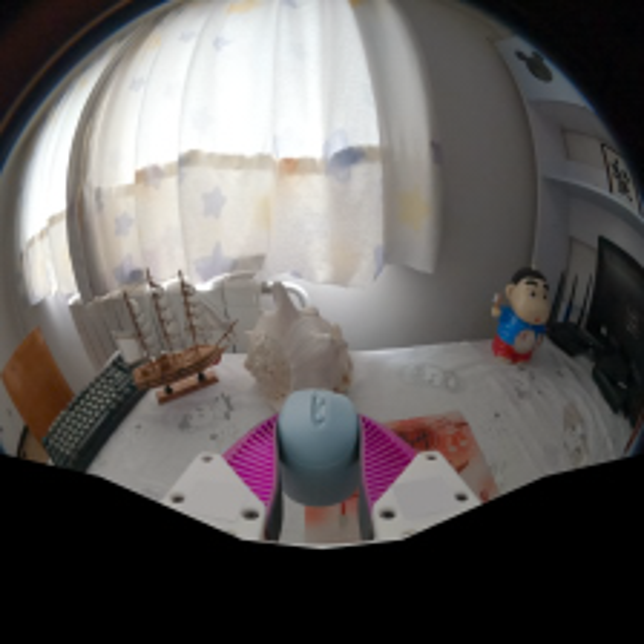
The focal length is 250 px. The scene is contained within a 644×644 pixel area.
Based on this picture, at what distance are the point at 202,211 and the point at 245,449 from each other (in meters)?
0.583

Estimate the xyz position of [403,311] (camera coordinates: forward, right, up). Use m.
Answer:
(0.721, 0.242, 0.027)

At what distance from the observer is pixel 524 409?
1.090 ft

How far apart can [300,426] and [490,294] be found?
0.829 meters

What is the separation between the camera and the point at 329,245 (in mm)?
560

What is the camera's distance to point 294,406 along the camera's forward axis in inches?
4.96

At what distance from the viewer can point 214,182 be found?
508 mm

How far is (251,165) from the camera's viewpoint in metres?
0.535

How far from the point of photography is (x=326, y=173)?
478mm

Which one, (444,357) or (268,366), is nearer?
(268,366)

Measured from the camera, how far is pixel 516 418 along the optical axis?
32.1cm

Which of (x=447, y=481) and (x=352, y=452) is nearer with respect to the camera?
(x=447, y=481)

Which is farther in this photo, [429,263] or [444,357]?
[429,263]

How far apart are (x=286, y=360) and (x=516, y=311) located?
18.96 inches

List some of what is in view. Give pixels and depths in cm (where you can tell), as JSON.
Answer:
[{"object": "small cartoon figurine", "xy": [521, 317], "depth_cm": 40.7}, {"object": "model sailing ship", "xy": [173, 334], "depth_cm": 35.4}, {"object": "light blue-grey computer mouse", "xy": [317, 452], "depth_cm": 10.7}, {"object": "white patterned tabletop", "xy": [490, 418], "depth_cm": 33.5}, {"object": "dark keyboard", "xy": [87, 412]}]

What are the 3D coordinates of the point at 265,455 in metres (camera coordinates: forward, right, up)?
(0.097, -0.025, -0.059)

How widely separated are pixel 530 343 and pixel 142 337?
0.753 metres

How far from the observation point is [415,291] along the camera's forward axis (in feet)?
2.268
